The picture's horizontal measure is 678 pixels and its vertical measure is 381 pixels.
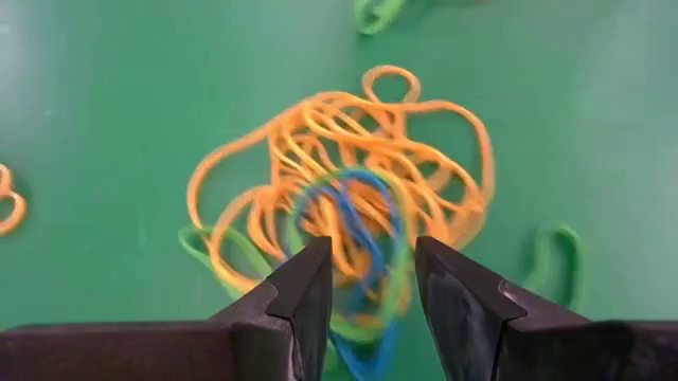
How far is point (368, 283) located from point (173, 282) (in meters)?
0.08

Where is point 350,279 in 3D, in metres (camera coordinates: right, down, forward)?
(0.003, 0.033, 0.133)

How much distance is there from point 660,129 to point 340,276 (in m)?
0.18

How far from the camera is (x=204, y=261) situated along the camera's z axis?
0.15 meters

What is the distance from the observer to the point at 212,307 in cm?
14.0

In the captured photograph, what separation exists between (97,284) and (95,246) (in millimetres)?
18

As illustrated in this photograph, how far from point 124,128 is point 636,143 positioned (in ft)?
0.86

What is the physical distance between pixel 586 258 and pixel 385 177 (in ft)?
0.31

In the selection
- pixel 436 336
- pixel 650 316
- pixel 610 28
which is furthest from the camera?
pixel 610 28

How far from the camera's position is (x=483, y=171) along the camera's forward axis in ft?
0.54

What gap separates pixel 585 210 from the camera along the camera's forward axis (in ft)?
0.52

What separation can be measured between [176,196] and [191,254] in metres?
0.03

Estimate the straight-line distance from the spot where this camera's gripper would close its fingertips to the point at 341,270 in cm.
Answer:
2.8

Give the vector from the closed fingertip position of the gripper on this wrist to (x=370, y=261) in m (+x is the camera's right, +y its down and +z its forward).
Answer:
(0.001, 0.008, 0.025)

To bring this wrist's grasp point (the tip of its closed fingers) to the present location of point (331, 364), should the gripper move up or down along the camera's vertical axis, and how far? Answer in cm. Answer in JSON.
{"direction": "down", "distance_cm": 4.5}

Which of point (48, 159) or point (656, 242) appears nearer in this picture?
point (656, 242)

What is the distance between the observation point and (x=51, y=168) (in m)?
0.17

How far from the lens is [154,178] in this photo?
16.5 centimetres

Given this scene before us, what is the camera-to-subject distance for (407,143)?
0.16 meters

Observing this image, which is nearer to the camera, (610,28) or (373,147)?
(373,147)

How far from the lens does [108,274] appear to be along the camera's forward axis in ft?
0.48

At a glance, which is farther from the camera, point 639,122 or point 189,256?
point 639,122

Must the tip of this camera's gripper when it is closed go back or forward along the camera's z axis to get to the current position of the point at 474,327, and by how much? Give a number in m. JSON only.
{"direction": "back", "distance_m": 0.041}

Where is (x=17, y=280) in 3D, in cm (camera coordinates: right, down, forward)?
(-13.9, 3.7, 14.5)

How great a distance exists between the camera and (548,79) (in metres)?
0.19

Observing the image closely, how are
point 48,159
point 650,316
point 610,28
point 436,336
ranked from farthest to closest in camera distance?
point 610,28
point 48,159
point 650,316
point 436,336

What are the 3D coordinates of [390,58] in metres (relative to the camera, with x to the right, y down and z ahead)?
(0.028, -0.078, 0.197)
